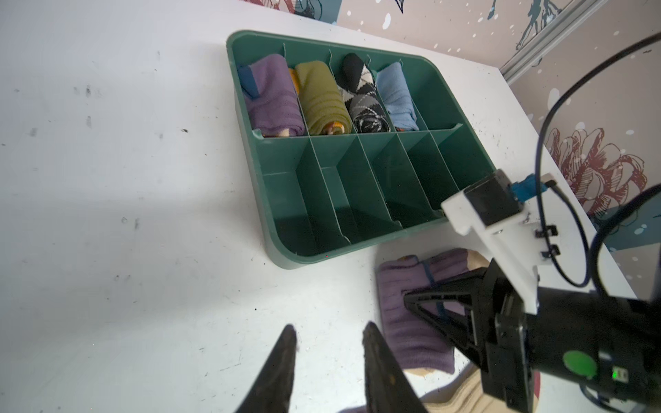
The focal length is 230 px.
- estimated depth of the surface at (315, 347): 23cm.
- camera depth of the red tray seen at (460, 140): No red tray in this image.
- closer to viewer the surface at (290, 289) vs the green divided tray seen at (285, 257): The green divided tray seen at (285, 257).
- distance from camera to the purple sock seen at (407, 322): 24cm.
